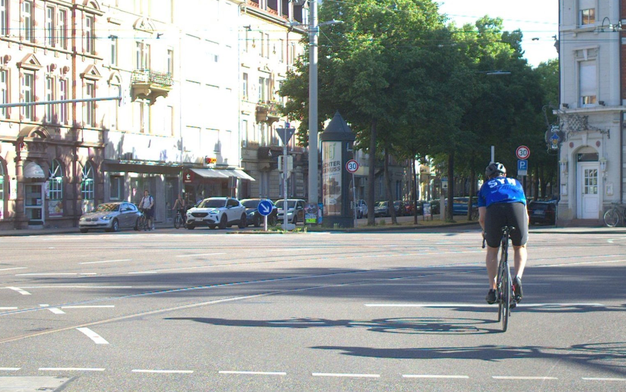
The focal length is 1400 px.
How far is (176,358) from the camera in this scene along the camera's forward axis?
11810mm

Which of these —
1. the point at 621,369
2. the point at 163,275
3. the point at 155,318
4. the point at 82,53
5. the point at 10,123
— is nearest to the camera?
the point at 621,369

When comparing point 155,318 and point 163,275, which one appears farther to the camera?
point 163,275

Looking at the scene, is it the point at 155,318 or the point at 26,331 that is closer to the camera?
the point at 26,331

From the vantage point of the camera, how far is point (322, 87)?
61.7 meters

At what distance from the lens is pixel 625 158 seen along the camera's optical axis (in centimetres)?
5759

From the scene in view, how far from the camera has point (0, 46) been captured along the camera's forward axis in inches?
2561

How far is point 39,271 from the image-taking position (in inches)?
942

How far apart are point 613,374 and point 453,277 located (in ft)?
34.5

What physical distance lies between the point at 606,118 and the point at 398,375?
49.0 metres

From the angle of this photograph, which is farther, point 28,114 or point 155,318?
point 28,114

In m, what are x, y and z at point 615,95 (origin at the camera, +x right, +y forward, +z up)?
(12.51, 58.04, 4.12)

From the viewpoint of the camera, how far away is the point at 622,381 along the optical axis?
36.0ft

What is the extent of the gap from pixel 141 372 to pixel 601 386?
11.6ft

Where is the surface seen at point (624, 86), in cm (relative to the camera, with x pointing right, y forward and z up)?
(1278, 5760, 444)

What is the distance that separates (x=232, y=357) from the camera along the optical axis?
11900mm

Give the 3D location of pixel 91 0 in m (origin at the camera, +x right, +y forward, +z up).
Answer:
(-11.63, 73.74, 10.21)

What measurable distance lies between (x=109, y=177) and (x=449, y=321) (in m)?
62.2

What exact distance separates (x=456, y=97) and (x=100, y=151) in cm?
1914

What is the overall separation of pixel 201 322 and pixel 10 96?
53041mm

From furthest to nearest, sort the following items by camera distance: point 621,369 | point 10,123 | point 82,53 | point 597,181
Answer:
point 82,53 > point 10,123 > point 597,181 > point 621,369

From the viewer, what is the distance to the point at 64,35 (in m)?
71.6

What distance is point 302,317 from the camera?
51.0 ft
